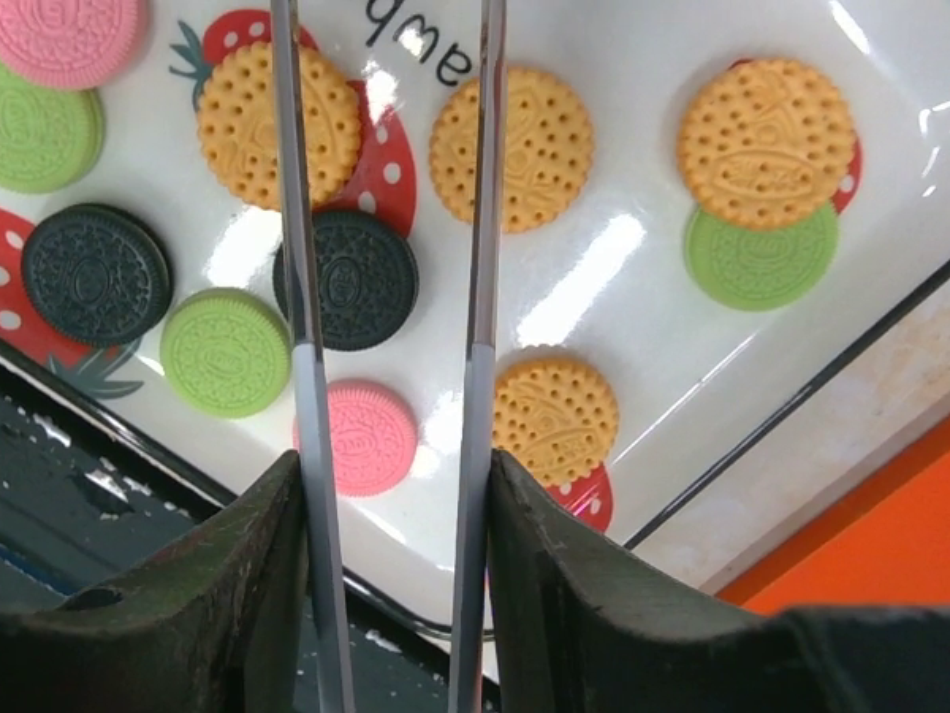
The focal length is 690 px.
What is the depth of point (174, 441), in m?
0.247
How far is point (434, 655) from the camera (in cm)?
29.4
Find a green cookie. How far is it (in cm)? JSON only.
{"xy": [26, 127], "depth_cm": 20.3}
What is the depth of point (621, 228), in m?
0.219
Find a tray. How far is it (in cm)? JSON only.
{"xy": [711, 368], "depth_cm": 23.6}
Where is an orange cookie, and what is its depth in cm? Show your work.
Position in the image: (767, 125)
Edge pixels: (694, 196), (839, 92)
Apparent size = √((839 - 694)² + (196 - 92)²) = 178 px
True size ≈ 4.8 cm
Distance = focal length × true size / apparent size = 690 × 4.8 / 178 = 18.6 cm
